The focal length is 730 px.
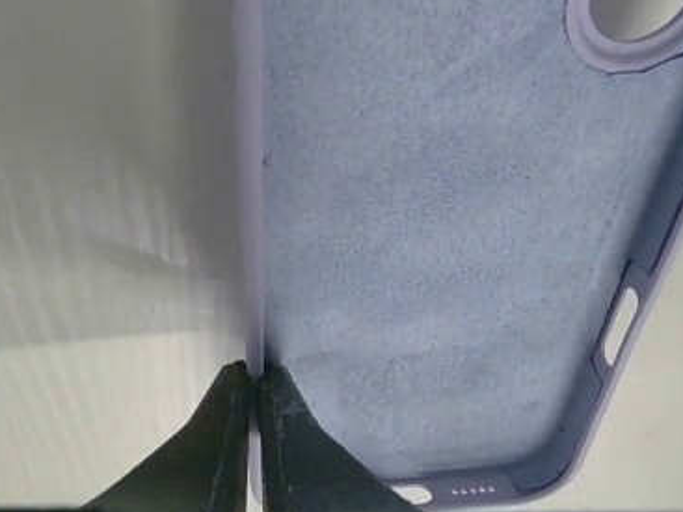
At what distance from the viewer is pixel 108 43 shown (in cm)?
10.8

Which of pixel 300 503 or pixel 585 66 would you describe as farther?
pixel 585 66

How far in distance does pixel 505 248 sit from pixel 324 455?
7.0 centimetres

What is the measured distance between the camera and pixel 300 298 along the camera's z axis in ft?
0.48

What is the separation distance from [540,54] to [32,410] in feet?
0.43

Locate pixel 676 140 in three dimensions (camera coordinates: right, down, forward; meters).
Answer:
(0.062, -0.021, 0.144)

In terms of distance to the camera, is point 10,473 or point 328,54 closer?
point 328,54

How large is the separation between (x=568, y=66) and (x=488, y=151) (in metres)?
0.02

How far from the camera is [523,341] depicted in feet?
0.55

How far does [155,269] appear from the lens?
0.467 ft

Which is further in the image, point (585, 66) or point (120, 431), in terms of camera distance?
point (120, 431)

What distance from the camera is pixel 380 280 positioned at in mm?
148

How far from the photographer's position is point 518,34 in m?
0.12

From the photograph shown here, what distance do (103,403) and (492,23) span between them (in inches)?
4.66

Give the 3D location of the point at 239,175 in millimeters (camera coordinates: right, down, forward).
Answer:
(-18, -14, 129)

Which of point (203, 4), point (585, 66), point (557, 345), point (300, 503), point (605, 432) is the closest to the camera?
point (300, 503)

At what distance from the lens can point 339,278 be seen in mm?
145

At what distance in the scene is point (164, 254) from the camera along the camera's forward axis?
140 mm

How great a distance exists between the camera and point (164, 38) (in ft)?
0.36

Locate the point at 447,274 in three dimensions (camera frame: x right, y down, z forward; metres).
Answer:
(0.021, 0.004, 0.150)

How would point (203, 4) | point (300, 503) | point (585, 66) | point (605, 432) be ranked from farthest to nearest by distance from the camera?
1. point (605, 432)
2. point (585, 66)
3. point (203, 4)
4. point (300, 503)

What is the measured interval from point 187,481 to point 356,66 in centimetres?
7.0

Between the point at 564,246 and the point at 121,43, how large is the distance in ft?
0.31
